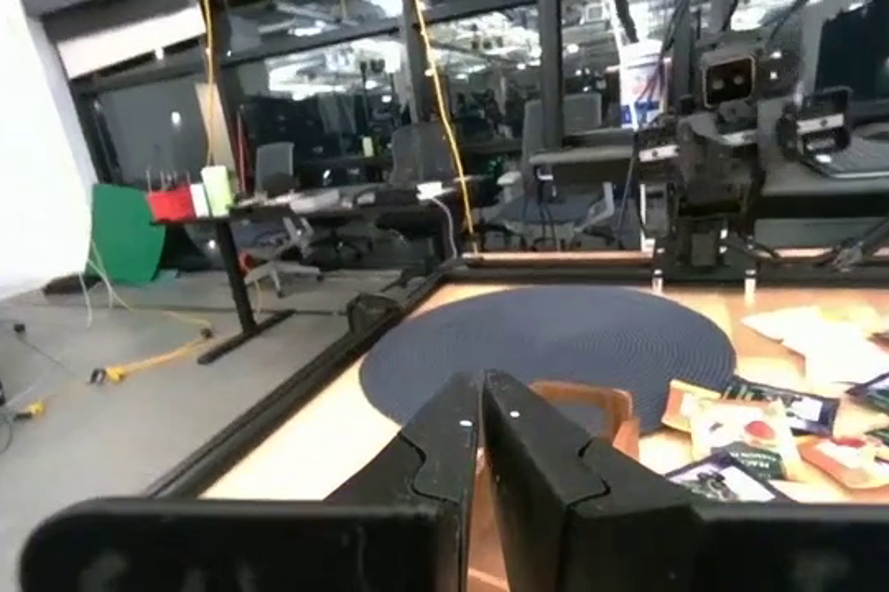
You're trying to reach the packet located at <873, 459>. Move left or right?
[A] left
[B] right
B
Let me know the depth of the packet located at <873, 459>.
[A] 72.8 cm
[B] 33.7 cm
[C] 49.6 cm
[D] 107.1 cm
B
Where do I need to move, side to side and up and down, to be pointing at the dark sachet located at <810, 408>?
[A] left by 27.9 cm / up by 16.0 cm
[B] left by 27.9 cm / down by 16.0 cm
[C] right by 27.9 cm / up by 16.0 cm
[D] right by 27.9 cm / down by 16.0 cm
D
How much more forward travel do the fingers need to be level with the dark sachet located at <810, 408>?
[A] 15.1 cm
[B] 74.0 cm
[C] 25.7 cm
[D] 43.6 cm
C
How far is the packet located at <873, 459> displaced vertically from the end effector's aim, in the end effector frame?
[A] up by 15.5 cm
[B] down by 15.5 cm
B
